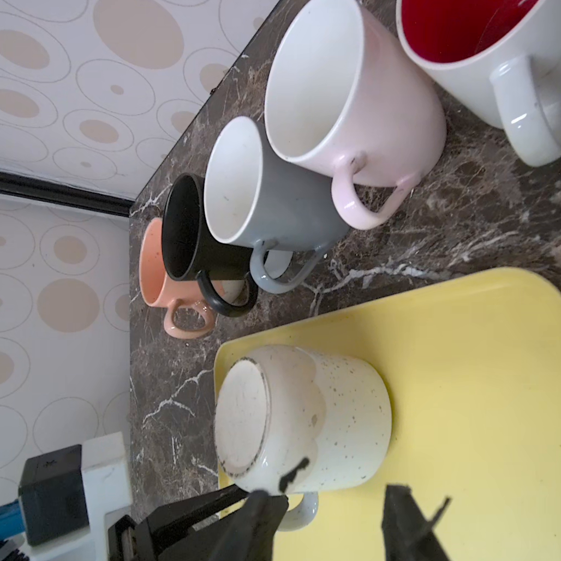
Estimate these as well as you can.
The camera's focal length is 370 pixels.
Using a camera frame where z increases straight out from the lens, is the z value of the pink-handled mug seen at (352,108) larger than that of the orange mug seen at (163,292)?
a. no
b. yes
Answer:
a. no
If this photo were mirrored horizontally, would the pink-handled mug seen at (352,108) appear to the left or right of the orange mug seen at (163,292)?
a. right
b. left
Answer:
b. left
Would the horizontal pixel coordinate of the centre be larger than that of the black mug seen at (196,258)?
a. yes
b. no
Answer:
a. yes
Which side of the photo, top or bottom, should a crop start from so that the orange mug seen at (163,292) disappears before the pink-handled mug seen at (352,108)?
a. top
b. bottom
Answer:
b. bottom
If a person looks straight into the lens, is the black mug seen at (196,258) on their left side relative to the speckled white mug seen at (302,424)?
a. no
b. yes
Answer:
a. no
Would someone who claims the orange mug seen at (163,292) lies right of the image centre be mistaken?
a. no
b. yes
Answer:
b. yes
